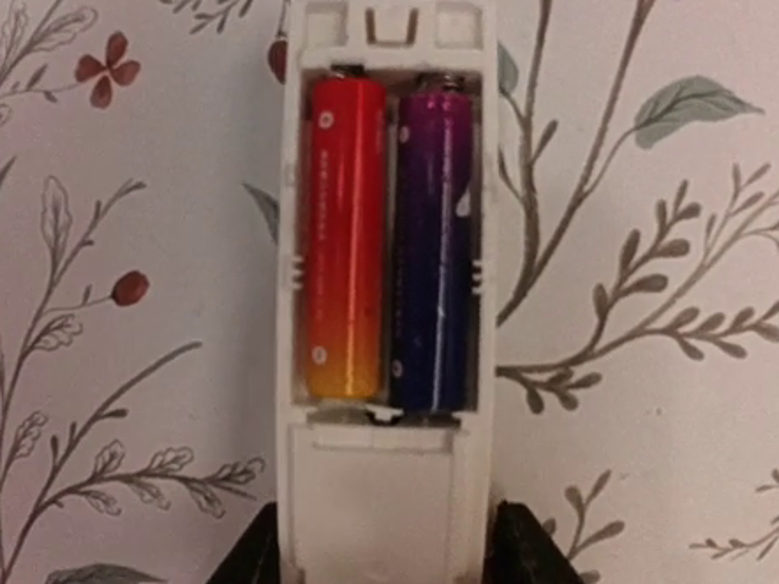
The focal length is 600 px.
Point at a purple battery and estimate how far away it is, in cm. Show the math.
Location: (437, 119)
Endpoints: (428, 412), (437, 76)
Span in the image = sqrt((437 - 428)**2 + (412 - 76)**2) = 336 px
Physical span ~ 4.7 cm
Depth = focal length * physical span / span in the image = 600 * 4.7 / 336 = 8.4 cm
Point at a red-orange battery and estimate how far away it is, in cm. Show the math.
Location: (348, 193)
Endpoints: (341, 398), (349, 79)
Span in the image = sqrt((349 - 341)**2 + (398 - 79)**2) = 319 px
Physical span ~ 4.3 cm
Depth = focal length * physical span / span in the image = 600 * 4.3 / 319 = 8.1 cm
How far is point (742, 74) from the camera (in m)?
0.10
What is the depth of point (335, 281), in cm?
7.9
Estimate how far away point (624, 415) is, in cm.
9.5
